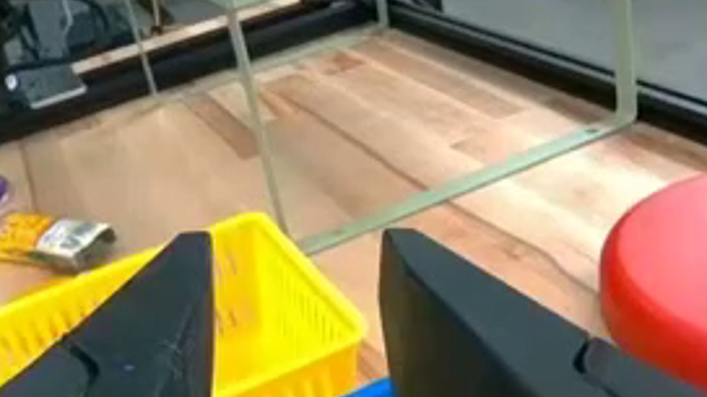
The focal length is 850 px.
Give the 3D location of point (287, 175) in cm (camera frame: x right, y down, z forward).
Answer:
(-4.5, -1.6, 55.3)

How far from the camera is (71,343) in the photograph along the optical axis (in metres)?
0.073

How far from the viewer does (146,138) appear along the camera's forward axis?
2.139 ft

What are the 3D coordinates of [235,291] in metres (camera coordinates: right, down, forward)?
(-0.056, 0.043, 0.391)

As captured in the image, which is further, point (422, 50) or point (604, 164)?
point (422, 50)

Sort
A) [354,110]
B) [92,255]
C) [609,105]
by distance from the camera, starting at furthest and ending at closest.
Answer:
[354,110] → [609,105] → [92,255]

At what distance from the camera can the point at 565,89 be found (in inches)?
23.38

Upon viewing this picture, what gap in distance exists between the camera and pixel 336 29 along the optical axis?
0.808 m

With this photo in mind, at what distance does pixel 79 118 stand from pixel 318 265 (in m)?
0.368

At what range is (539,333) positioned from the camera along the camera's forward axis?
0.081m

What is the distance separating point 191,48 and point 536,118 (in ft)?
1.209

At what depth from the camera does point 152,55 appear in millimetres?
788

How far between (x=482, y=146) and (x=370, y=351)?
0.200 metres

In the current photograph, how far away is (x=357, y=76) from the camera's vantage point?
0.693m

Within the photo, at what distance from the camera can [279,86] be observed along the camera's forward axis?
27.58 inches

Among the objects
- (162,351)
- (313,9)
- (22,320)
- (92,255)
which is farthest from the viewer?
(313,9)

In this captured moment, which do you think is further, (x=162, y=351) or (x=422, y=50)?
(x=422, y=50)

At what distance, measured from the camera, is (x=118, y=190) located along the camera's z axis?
578mm

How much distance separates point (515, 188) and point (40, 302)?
26.8 cm

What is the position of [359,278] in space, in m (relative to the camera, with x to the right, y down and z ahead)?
(0.002, 0.040, 0.435)

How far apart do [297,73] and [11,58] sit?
10.97 inches

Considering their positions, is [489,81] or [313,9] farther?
[313,9]

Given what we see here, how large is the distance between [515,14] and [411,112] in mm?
2032
